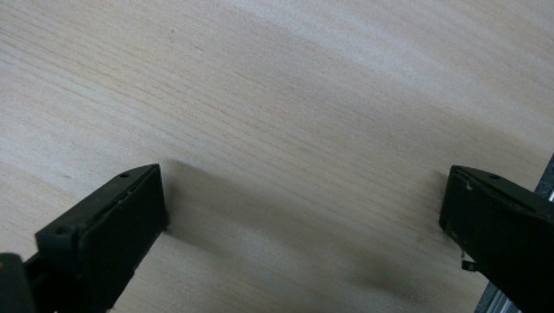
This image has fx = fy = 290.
Is the spot at pixel (311, 124) less than 4 cm from the camera? Yes or no?
No.

I'd like to know the distance between the spot at pixel (195, 155) and the spot at pixel (81, 188). I need it in centimeters. Just the number.
4.2

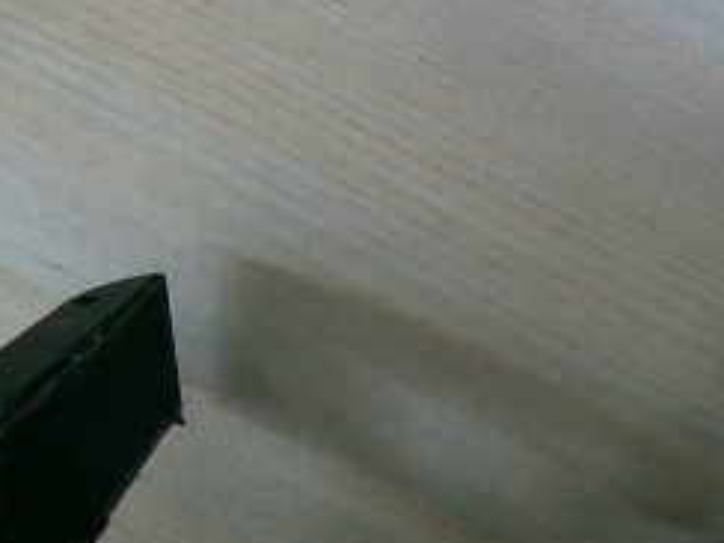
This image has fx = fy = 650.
Is the spot at pixel (13, 114) less than 7 cm from the camera? Yes or no?
No.

I'd like to know the distance between the spot at pixel (96, 268) and the spot at pixel (627, 357). I need it in centimeters. Just the number.
8.8

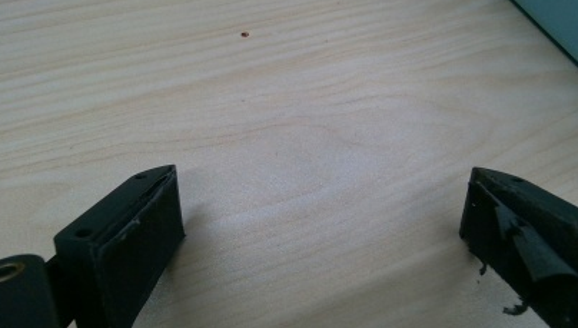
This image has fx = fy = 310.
Is the spot at pixel (268, 228) less than 5 cm from the camera? Yes or no?
No.

I'd like to know the distance between the spot at pixel (109, 47) and the spot at pixel (561, 182). I need it in centimeters. Just the number.
19.0

